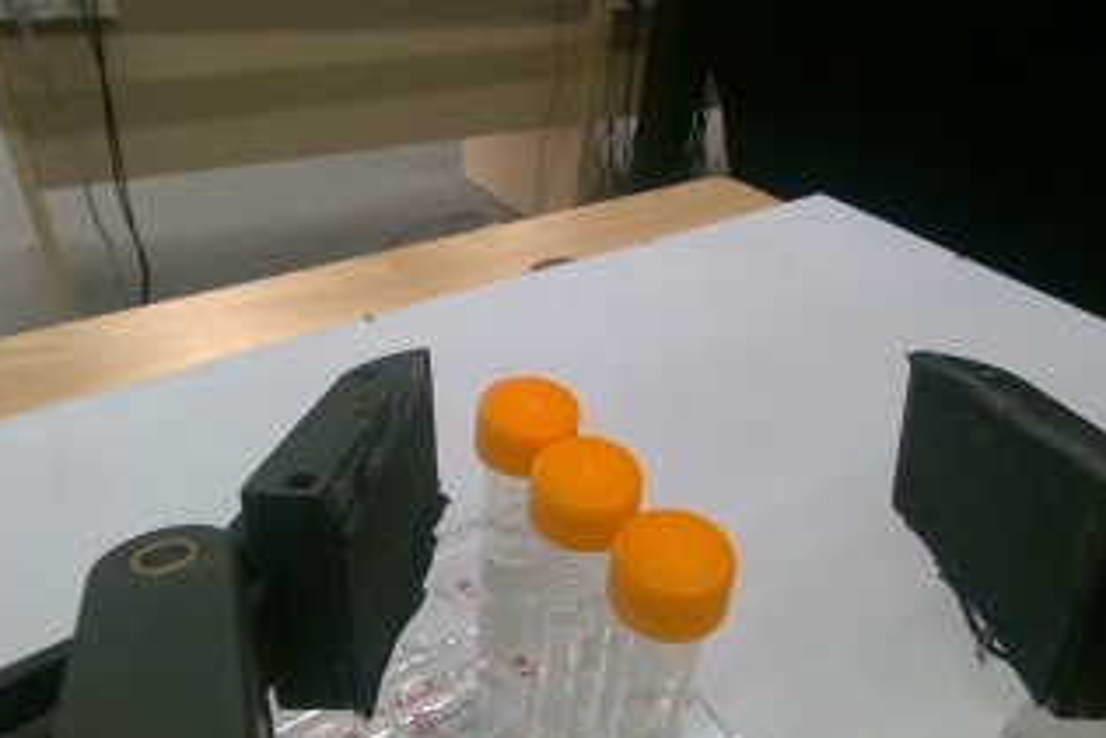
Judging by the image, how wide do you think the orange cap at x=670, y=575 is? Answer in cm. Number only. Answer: 2.0
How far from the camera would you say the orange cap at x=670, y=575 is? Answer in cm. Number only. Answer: 12.2
